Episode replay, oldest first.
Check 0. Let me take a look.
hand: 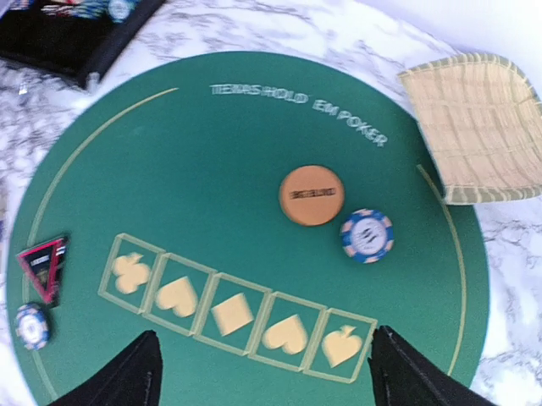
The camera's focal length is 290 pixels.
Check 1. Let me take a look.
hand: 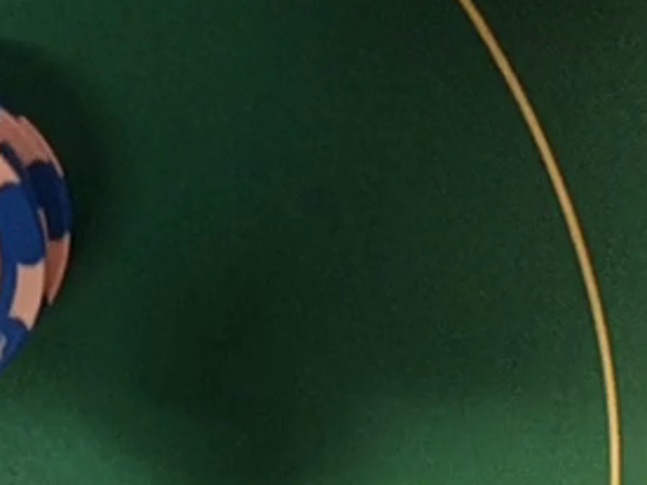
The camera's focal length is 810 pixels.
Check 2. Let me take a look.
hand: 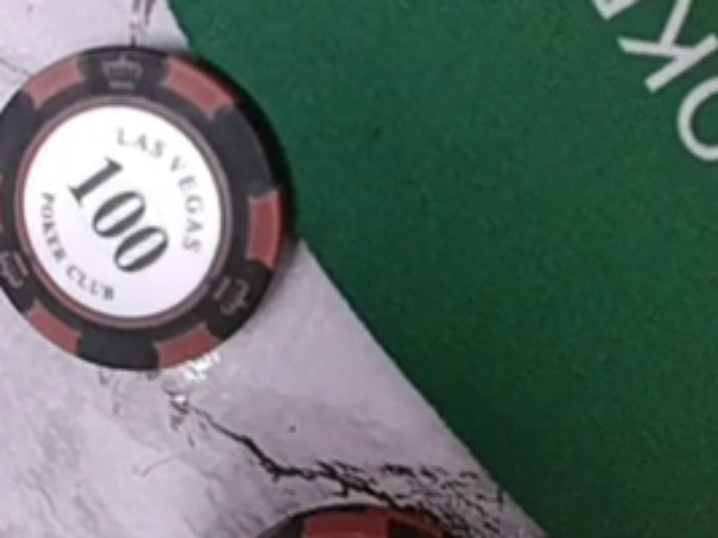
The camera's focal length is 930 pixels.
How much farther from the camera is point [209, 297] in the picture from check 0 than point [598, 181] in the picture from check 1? 0.089 m.
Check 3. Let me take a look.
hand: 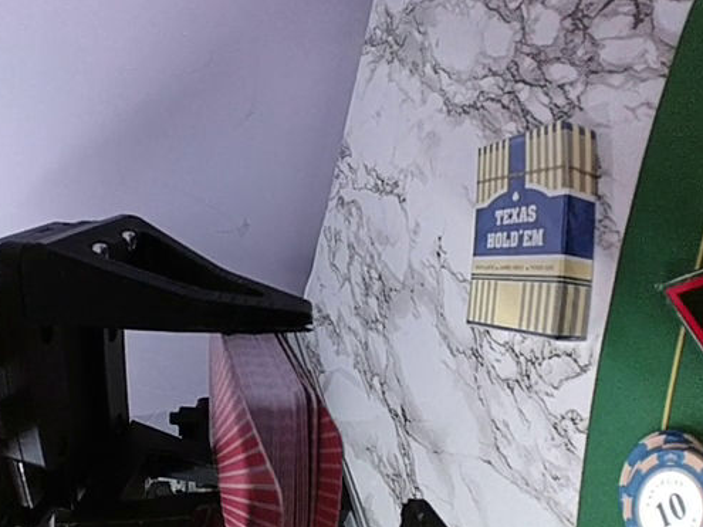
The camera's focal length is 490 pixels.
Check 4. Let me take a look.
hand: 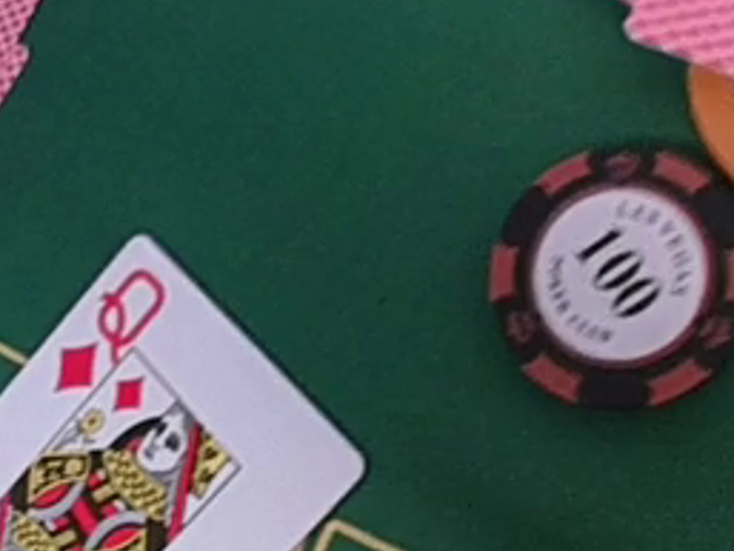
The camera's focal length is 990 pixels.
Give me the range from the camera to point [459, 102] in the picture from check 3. About 0.301 m.
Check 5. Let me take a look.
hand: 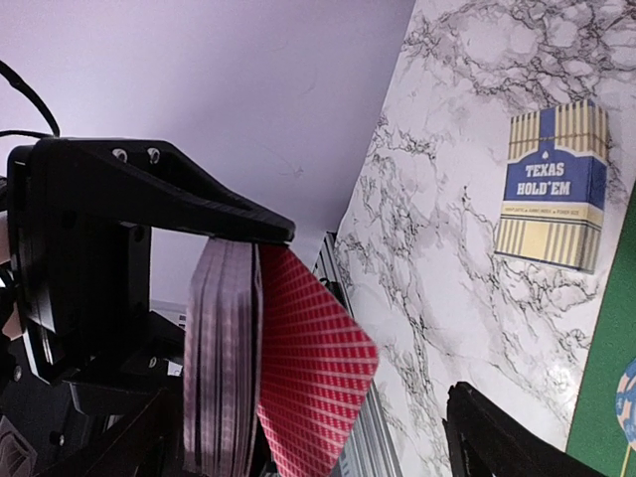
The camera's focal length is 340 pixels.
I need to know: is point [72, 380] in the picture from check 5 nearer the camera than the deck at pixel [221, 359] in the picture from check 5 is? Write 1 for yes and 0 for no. 0
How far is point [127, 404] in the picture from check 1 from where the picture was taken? About 0.119 m.
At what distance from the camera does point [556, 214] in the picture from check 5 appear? About 0.147 m.
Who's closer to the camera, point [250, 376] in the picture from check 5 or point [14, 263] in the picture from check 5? Point [250, 376] in the picture from check 5.
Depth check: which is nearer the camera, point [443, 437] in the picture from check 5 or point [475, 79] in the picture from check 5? Point [443, 437] in the picture from check 5.
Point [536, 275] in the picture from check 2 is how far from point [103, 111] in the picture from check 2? About 0.054 m.
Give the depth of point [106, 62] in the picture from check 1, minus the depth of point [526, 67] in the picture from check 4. -0.054 m.
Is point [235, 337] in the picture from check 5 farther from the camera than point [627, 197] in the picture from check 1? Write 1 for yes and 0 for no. 0
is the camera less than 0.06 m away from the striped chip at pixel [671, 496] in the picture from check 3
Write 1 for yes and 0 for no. 0
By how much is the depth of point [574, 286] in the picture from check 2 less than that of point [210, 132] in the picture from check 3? 0.412 m.
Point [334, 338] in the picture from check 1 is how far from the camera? About 0.124 m.
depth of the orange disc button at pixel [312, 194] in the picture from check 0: About 0.231 m.
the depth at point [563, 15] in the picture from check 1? About 0.122 m.
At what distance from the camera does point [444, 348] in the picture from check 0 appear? About 0.204 m.
